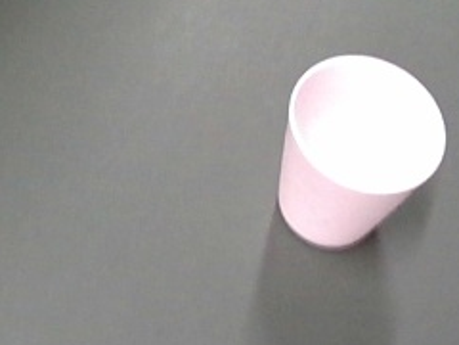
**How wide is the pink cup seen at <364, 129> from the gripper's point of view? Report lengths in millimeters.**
95 mm

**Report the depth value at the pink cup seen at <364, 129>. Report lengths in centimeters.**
38.0 cm

